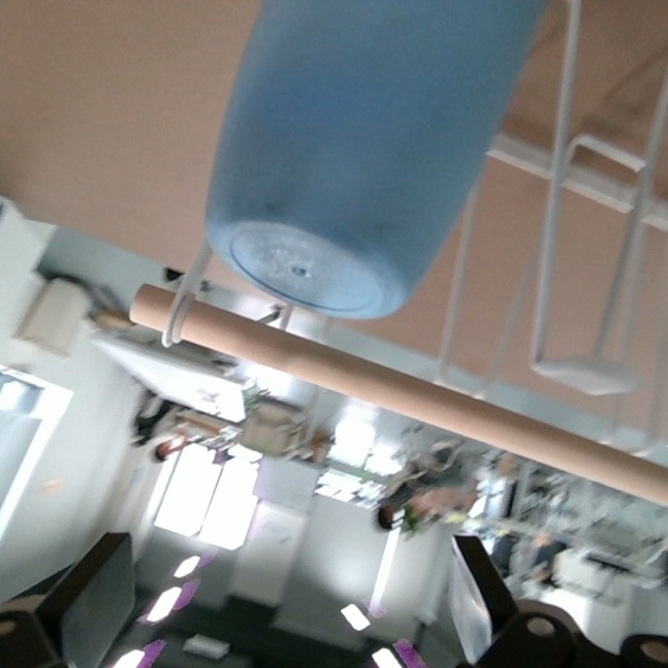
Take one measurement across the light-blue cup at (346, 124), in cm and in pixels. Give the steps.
Real size ≈ 6.8 cm
Edge pixels: (234, 83), (477, 173)
Apparent size = √((477 − 234)² + (173 − 83)²) = 259 px
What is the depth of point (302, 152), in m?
0.12
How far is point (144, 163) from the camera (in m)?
0.45
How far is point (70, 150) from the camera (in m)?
0.46
